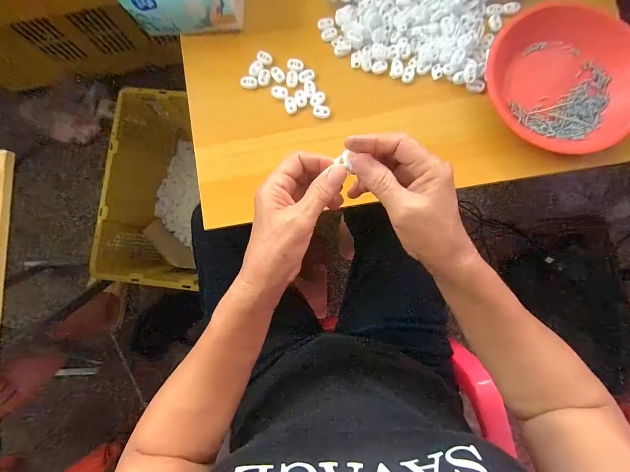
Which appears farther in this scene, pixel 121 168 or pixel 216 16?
pixel 121 168

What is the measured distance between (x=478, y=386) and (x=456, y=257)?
0.891ft

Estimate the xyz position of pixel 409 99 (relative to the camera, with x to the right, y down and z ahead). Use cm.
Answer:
(12.8, -18.6, 37.8)

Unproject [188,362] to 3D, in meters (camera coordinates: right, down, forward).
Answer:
(-0.123, 0.123, 0.269)

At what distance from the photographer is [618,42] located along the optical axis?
35.5cm

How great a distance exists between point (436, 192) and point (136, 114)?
809mm

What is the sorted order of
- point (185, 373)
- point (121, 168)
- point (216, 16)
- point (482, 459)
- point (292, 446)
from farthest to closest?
point (121, 168) > point (216, 16) > point (185, 373) > point (292, 446) > point (482, 459)

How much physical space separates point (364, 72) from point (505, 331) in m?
0.350

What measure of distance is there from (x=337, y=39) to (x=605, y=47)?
1.161ft

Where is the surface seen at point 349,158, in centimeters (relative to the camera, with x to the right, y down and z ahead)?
(3.0, -6.9, 24.6)

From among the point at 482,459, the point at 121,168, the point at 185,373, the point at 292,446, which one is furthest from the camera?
the point at 121,168

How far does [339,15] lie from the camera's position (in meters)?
0.374

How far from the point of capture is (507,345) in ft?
0.884

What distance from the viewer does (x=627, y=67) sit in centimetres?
35.3

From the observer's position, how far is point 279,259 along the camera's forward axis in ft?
0.765

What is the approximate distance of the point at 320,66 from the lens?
1.241ft

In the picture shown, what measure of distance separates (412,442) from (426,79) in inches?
16.17

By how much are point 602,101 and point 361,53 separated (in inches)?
12.51

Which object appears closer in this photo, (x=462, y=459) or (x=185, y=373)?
(x=462, y=459)

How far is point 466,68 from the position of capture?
1.176 ft

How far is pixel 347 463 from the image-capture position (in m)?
0.197

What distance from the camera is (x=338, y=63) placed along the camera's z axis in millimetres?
377

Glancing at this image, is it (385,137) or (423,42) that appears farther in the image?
(423,42)
